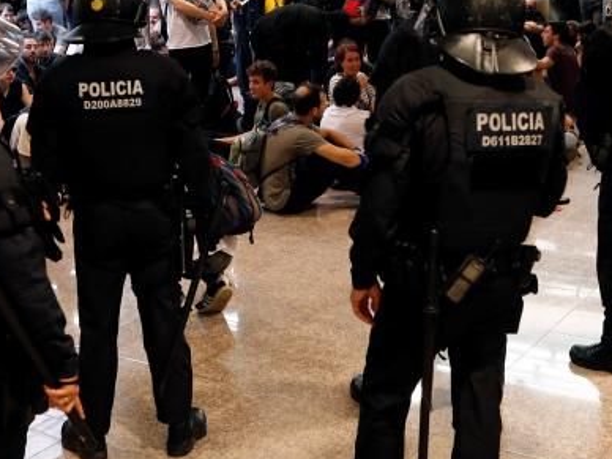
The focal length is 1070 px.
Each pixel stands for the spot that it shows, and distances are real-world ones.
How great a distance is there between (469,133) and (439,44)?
0.97ft

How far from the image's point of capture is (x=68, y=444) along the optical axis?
159 inches

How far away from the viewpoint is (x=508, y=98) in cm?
290

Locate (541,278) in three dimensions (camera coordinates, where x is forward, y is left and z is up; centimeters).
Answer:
(567, -126, -26)

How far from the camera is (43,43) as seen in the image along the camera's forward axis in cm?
786

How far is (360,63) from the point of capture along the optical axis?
729 cm

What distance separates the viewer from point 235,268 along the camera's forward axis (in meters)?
6.00

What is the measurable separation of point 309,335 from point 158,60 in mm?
1907

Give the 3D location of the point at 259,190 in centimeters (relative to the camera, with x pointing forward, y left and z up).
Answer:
(689, 29, 26)

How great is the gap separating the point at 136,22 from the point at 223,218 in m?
1.09

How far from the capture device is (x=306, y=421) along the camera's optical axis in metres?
4.21

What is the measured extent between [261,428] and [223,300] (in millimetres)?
1297

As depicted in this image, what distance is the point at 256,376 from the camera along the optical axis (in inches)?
182

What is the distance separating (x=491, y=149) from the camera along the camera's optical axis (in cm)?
287

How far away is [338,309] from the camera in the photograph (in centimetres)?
534

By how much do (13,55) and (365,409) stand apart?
3.03m

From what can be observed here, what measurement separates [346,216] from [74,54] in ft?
11.5

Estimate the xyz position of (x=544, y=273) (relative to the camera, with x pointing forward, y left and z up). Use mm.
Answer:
(5761, -1295, -236)
